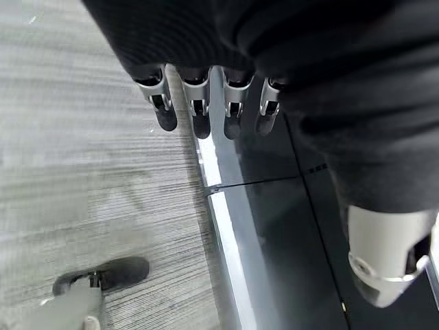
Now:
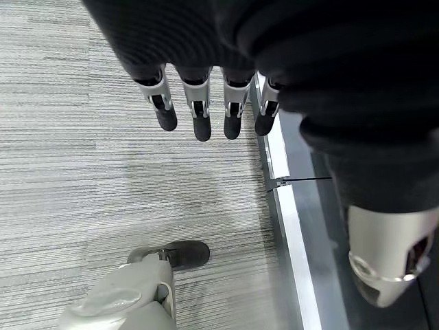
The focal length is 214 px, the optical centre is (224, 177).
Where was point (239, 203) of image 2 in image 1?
[178, 211]
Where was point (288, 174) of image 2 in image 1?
[220, 181]
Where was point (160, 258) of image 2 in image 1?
[91, 284]
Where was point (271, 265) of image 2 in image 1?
[212, 266]
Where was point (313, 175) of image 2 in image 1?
[242, 181]
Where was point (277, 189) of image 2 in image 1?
[211, 196]
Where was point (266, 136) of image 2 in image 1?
[198, 147]
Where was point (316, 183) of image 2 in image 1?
[245, 189]
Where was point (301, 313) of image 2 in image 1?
[237, 309]
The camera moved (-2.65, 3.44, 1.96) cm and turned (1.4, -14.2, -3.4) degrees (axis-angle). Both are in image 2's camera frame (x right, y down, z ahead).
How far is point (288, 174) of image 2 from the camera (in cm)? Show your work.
Match in image 1: (220, 181)
Lens distortion: small
Without the rotation = (220, 181) rotated by (-1.4, 14.2, 3.4) degrees = (274, 188)
Shift in x = 274 - 288 = -14 px
Pixels from centre = 274 - 224 = 50 px
Depth = (focal length × move right - pixels from centre × move ahead) / shift = (214 × (-2.65) - 50 × 1.96) / (-14) = (-567.1 - 98) / (-14) = -665.1 / (-14) = 47.5 cm
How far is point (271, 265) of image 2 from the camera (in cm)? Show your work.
Match in image 1: (212, 266)
Lens distortion: small
Without the rotation = (212, 266) rotated by (-1.4, 14.2, 3.4) degrees = (260, 274)
Shift in x = 260 - 271 = -11 px
Pixels from centre = 260 - 224 = 36 px
Depth = (focal length × move right - pixels from centre × move ahead) / shift = (214 × (-2.65) - 36 × 1.96) / (-11) = (-567.1 - 70.56) / (-11) = -637.66 / (-11) = 58.0 cm
